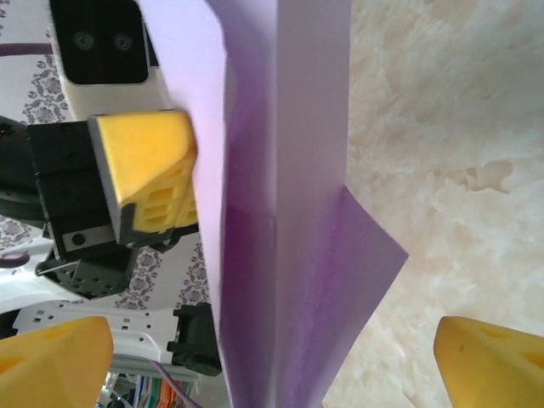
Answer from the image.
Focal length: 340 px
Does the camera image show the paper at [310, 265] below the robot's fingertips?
No.
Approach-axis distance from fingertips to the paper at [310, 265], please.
Roughly 1.5 centimetres.
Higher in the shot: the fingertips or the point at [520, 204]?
The point at [520, 204].
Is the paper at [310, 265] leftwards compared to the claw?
no
